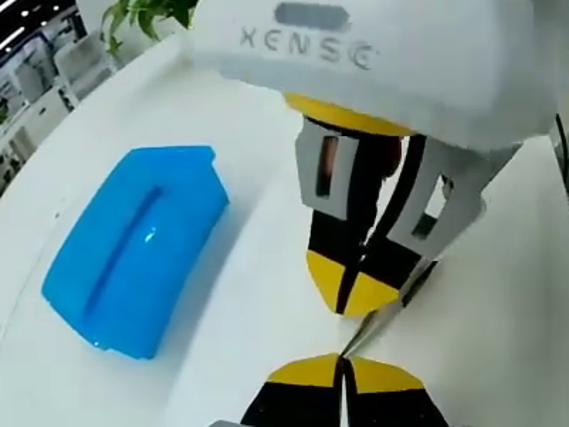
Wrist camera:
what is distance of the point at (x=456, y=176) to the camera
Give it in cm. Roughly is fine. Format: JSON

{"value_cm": 9}

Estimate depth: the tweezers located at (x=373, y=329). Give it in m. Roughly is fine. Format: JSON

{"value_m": 0.16}

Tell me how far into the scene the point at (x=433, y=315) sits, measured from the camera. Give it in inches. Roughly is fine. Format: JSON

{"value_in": 6}

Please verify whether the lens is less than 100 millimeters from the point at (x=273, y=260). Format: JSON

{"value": false}

